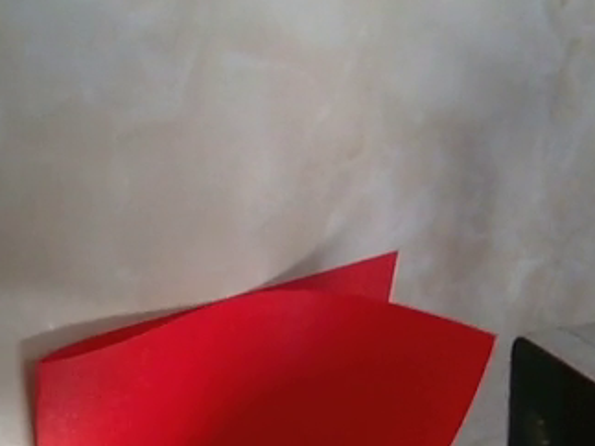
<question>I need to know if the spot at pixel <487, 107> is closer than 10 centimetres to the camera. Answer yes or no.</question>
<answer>no</answer>
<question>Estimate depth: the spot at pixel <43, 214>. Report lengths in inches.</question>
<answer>3.8</answer>
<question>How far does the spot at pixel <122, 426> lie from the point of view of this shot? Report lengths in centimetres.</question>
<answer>11.8</answer>
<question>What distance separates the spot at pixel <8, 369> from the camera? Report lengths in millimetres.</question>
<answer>99</answer>
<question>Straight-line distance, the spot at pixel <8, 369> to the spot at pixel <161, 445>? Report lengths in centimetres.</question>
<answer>3.7</answer>
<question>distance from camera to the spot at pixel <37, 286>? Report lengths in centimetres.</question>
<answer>10.0</answer>
